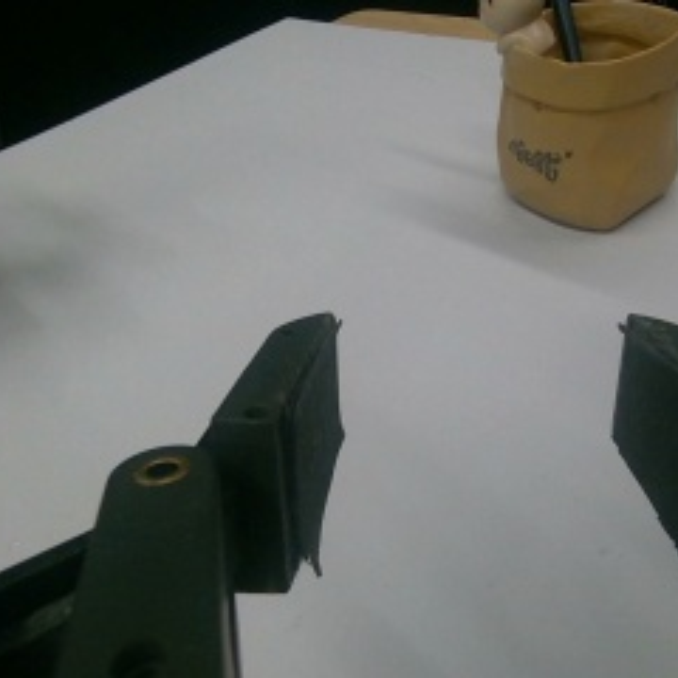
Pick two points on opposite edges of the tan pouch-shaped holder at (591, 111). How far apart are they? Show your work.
Actual size ≈ 7.4 cm
Edge pixels: (502, 105), (676, 121)
Size in pixels = √((676 - 502)² + (121 - 105)²) = 175 px
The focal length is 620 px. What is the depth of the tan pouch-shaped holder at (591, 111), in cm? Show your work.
Depth = focal length · actual size / size in pixels = 620 · 7.4 / 175 = 26.2 cm
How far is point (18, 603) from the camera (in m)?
0.063
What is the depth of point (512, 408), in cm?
21.7
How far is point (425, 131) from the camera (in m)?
0.391
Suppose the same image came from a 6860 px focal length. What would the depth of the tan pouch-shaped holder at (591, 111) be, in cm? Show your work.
Depth = focal length · actual size / size in pixels = 6860 · 7.4 / 175 = 290.1 cm
